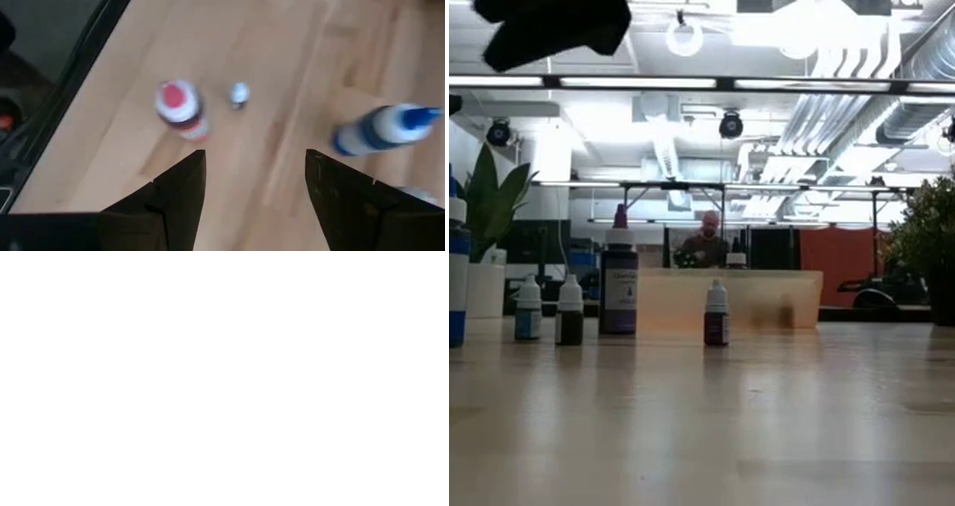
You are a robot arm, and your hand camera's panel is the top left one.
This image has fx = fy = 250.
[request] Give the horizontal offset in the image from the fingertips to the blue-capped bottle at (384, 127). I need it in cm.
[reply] right: 9.7 cm
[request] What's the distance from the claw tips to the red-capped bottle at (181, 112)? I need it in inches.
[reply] 3.1 in
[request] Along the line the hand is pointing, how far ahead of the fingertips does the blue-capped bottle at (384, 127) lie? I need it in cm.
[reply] 6.7 cm
